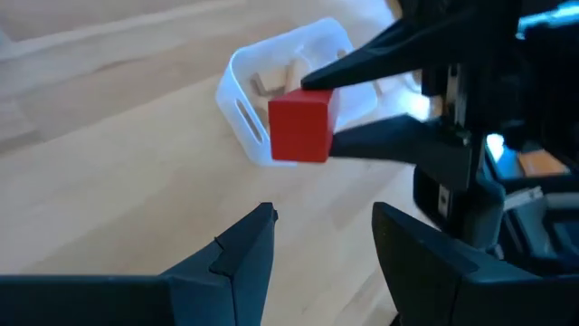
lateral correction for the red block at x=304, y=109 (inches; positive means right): -0.2
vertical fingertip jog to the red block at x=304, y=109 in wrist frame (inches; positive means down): -1.4
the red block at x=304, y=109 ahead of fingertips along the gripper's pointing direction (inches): 1.1
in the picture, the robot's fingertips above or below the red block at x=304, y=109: below
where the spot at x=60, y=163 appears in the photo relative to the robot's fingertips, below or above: above
